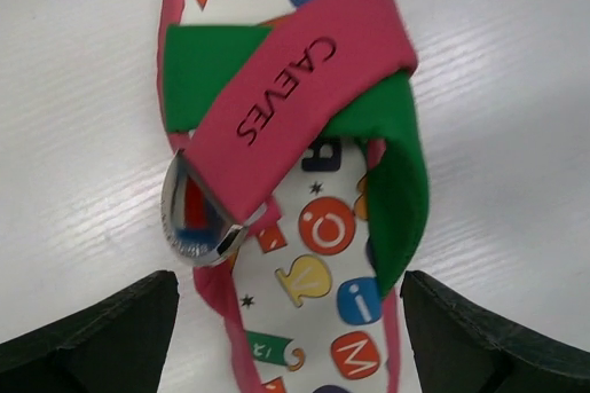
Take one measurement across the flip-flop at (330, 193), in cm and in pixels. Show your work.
Actual size: about 10.1 cm
Edges: (162, 199), (426, 191)
Apparent size = sqrt((426 - 162)^2 + (199 - 191)^2) = 264 px
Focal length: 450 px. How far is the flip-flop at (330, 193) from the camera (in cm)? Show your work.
Distance = focal length * actual size / apparent size = 450 * 10.1 / 264 = 17.2 cm
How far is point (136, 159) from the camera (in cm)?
23.1
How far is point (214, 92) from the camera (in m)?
0.183
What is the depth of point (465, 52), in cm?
23.1
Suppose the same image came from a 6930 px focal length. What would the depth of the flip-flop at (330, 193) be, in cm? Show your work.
Distance = focal length * actual size / apparent size = 6930 * 10.1 / 264 = 265.1 cm
